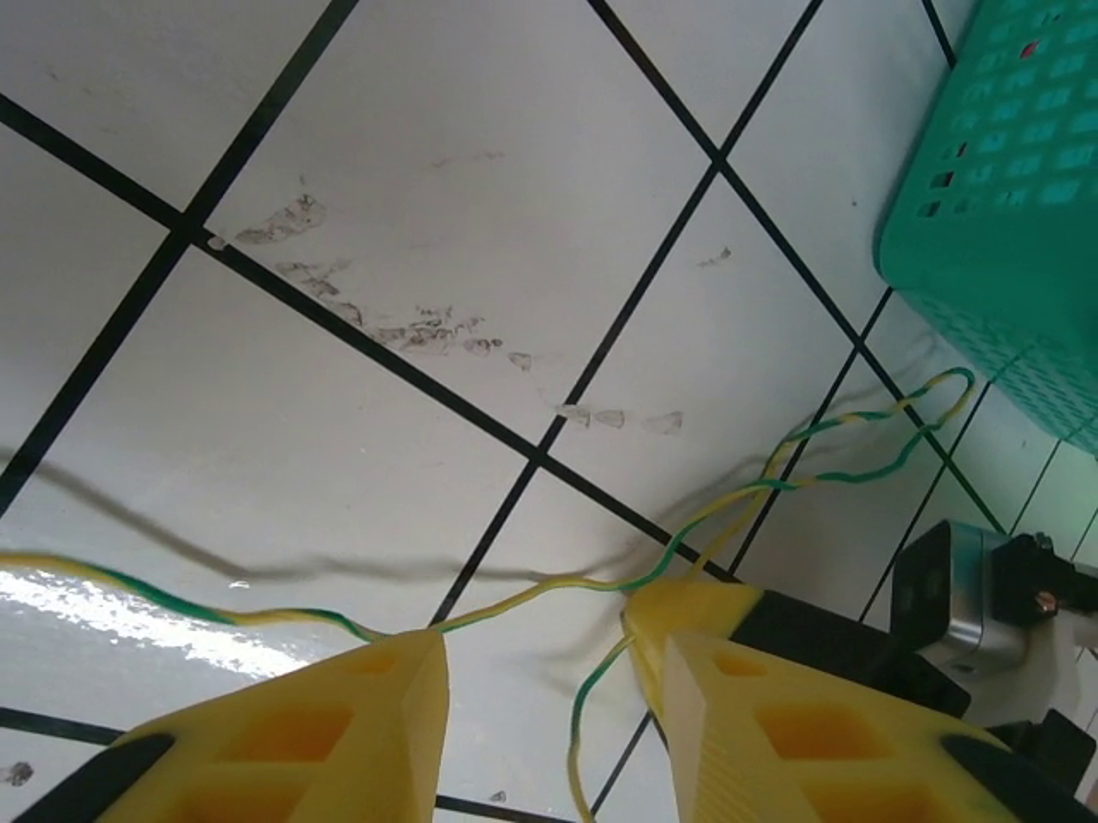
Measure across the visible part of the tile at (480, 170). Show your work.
Physical size ≈ 9.4 cm
Endpoints: (319, 65), (639, 275)
Size in the image = √((639 - 319)² + (275 - 65)²) = 383 px
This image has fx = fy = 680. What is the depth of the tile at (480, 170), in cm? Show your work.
Depth = focal length × physical size / size in the image = 680 × 9.4 / 383 = 16.7 cm
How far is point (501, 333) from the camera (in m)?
0.171
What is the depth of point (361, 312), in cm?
15.1
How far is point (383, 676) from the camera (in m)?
0.077
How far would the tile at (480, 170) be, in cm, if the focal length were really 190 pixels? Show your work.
Depth = focal length × physical size / size in the image = 190 × 9.4 / 383 = 4.7 cm
